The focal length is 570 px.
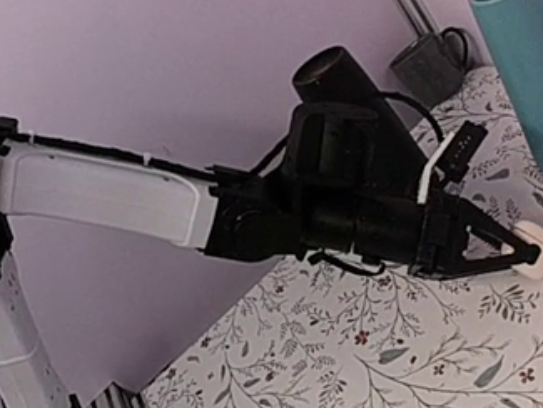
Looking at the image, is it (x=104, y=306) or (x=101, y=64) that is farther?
(x=104, y=306)

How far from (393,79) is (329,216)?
19.23 inches

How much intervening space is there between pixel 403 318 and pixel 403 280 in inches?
2.19

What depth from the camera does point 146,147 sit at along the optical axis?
2.472 feet

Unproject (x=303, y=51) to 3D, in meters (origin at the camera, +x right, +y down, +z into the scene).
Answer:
(0.047, -0.224, 0.816)

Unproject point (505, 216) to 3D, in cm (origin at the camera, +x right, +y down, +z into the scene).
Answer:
(24.8, 1.3, 57.2)

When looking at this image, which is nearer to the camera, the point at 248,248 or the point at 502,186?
the point at 248,248

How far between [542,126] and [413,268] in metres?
0.20

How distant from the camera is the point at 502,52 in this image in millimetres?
493

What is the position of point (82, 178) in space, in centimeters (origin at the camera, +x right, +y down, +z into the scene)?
(-14.4, -2.0, 41.8)

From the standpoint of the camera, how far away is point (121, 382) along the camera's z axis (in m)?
0.81

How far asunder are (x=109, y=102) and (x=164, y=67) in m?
0.09

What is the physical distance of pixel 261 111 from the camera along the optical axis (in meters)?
0.81

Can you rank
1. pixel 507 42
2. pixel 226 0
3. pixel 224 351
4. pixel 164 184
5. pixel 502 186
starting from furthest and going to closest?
pixel 226 0 → pixel 224 351 → pixel 502 186 → pixel 507 42 → pixel 164 184

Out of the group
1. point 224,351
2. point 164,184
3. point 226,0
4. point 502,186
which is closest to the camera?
point 164,184

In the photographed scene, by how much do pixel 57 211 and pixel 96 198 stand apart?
32 mm

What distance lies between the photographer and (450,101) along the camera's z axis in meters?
0.82

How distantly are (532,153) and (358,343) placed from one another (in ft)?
0.91

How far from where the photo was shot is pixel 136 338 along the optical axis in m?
0.81

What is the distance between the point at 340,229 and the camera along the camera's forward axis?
47.0 cm

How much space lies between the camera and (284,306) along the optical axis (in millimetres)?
700

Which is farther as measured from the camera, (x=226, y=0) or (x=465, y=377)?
(x=226, y=0)

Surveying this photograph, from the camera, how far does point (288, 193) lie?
0.47 m
